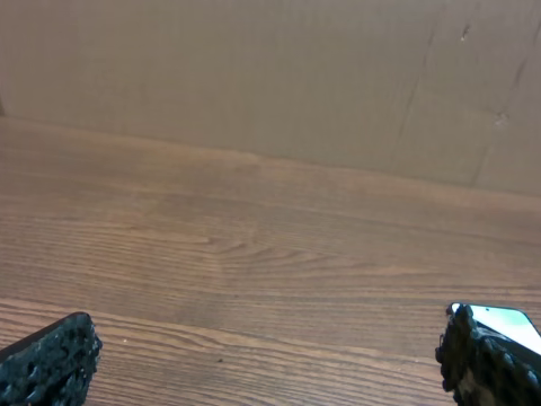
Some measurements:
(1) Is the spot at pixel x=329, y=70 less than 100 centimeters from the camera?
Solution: yes
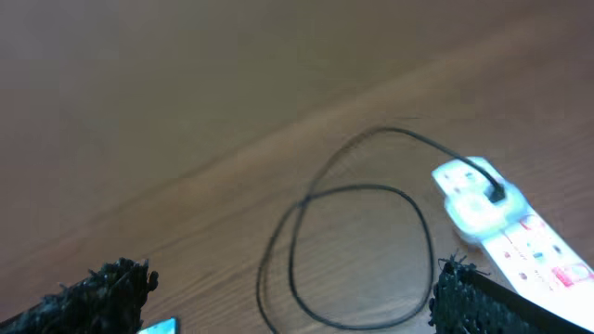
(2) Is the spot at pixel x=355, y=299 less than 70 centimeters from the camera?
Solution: yes
